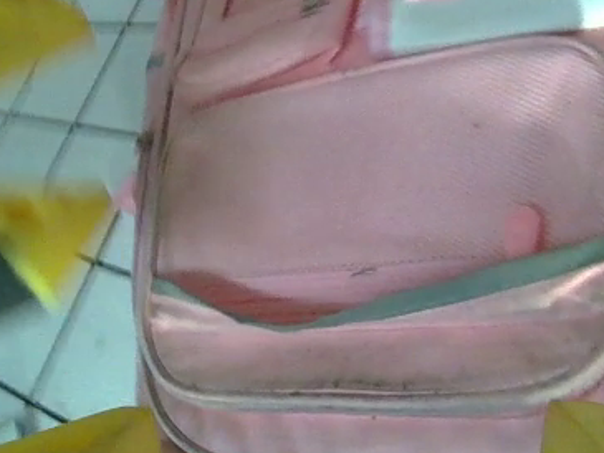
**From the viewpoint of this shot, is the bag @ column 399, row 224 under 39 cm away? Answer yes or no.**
yes

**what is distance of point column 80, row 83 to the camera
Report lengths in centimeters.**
about 56.9 cm

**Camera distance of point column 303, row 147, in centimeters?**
about 29.3 cm

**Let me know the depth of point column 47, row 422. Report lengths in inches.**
about 17.0 in

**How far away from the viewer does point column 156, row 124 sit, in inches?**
about 14.5 in

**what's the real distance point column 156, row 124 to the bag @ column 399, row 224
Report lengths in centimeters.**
about 17.2 cm

